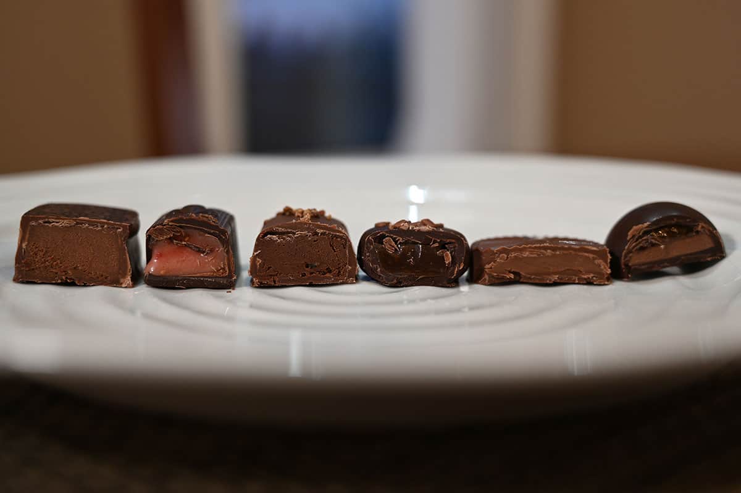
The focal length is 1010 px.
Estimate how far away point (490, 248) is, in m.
0.230
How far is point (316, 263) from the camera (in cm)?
23.2
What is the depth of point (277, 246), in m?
0.231
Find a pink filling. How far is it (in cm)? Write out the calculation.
Location: (188, 256)
Endpoints: (150, 258), (225, 254)
Apparent size = √((225 - 150)² + (258 - 254)²) = 75 px
True size ≈ 1.7 cm
Depth = focal length · true size / apparent size = 1010 · 1.7 / 75 = 22.9 cm
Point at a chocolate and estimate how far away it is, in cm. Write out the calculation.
Location: (538, 260)
Endpoints: (472, 260), (608, 262)
Apparent size = √((608 - 472)² + (262 - 260)²) = 136 px
True size ≈ 3.1 cm
Depth = focal length · true size / apparent size = 1010 · 3.1 / 136 = 23.0 cm
